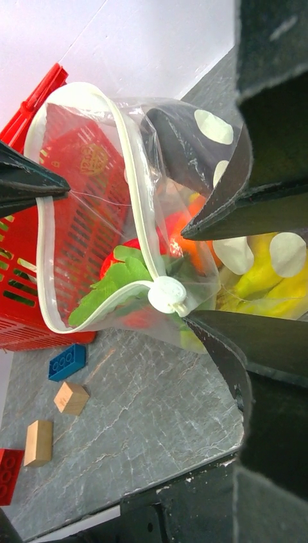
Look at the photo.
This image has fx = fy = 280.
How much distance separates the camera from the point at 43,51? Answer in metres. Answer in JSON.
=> {"estimate_m": 0.591}
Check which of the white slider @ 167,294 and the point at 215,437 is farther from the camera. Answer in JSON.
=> {"estimate": "point at 215,437"}
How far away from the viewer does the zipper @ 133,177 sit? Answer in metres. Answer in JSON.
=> {"estimate_m": 0.136}
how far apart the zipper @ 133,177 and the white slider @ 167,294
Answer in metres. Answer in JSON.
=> {"estimate_m": 0.059}
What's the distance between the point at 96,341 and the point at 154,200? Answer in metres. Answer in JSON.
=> {"estimate_m": 0.327}
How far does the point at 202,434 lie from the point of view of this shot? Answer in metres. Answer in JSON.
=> {"estimate_m": 0.256}
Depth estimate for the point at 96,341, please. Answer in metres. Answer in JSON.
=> {"estimate_m": 0.424}
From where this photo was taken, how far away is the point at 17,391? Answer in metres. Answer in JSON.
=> {"estimate_m": 0.506}
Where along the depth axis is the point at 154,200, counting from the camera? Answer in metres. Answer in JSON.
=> {"estimate_m": 0.143}
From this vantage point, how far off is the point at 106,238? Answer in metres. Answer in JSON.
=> {"estimate_m": 0.252}
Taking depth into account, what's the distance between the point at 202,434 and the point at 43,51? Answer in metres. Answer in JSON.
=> {"estimate_m": 0.766}
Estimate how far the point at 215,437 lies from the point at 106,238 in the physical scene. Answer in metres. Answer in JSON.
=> {"estimate_m": 0.205}
